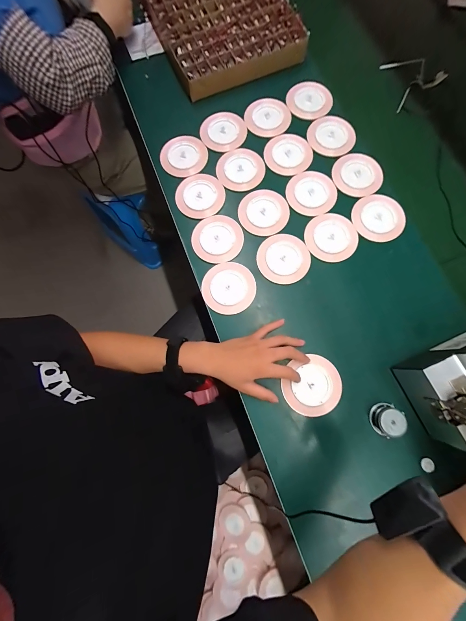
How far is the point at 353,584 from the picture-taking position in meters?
0.274

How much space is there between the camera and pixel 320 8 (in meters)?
0.847

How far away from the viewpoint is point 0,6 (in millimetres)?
412

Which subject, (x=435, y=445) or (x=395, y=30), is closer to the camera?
(x=435, y=445)

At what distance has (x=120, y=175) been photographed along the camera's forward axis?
0.764 meters

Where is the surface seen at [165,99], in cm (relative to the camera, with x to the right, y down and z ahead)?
(-15.9, -49.3, 57.2)

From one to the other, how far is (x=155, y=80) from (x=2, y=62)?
291 millimetres

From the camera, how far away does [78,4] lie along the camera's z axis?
0.604 m

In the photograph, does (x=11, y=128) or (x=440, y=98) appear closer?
(x=440, y=98)

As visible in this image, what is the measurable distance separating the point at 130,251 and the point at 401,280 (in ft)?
3.666

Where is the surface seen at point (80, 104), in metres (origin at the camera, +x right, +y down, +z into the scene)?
(-0.319, -0.432, 0.513)

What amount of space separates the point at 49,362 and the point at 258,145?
1.857 ft

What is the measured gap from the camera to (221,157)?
0.528 meters

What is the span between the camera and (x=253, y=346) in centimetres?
41.0

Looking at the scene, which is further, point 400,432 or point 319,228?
point 319,228

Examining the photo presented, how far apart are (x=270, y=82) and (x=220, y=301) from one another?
0.528 m

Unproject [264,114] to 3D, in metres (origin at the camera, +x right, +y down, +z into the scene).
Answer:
(0.070, -0.436, 0.543)

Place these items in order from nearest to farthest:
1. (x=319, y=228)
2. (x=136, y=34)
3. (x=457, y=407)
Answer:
(x=457, y=407) → (x=319, y=228) → (x=136, y=34)

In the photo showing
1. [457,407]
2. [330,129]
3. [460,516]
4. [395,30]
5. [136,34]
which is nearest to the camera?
[460,516]

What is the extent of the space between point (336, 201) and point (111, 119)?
750 millimetres

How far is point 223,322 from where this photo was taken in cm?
45.3

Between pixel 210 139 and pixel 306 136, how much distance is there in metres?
0.210

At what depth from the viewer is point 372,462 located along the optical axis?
443mm
